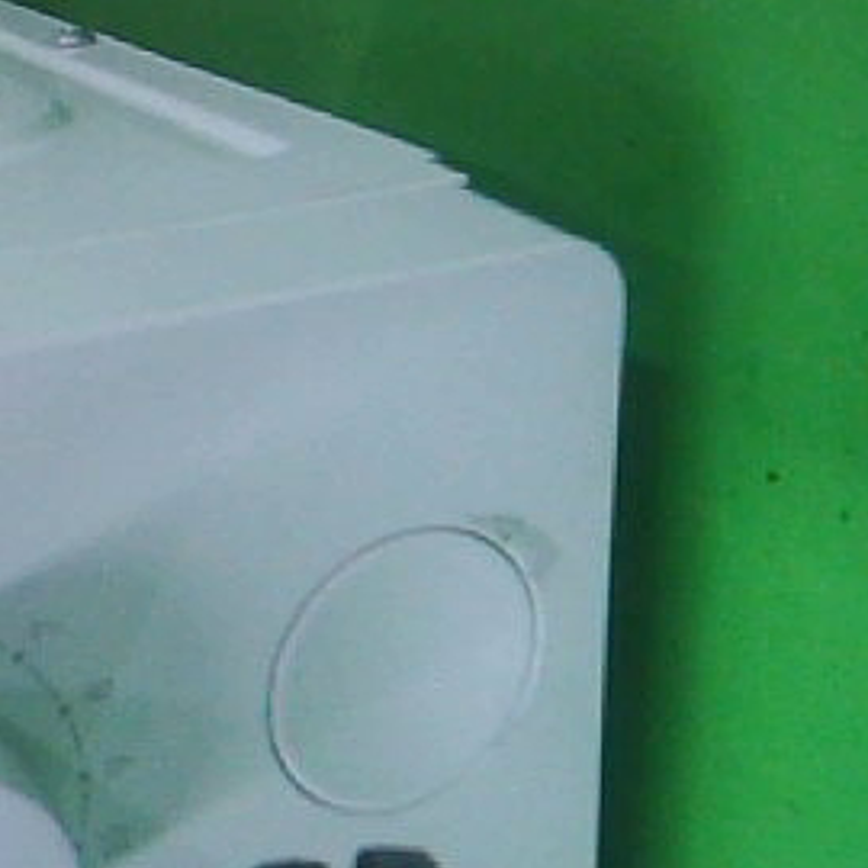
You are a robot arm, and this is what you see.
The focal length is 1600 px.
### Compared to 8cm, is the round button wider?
no

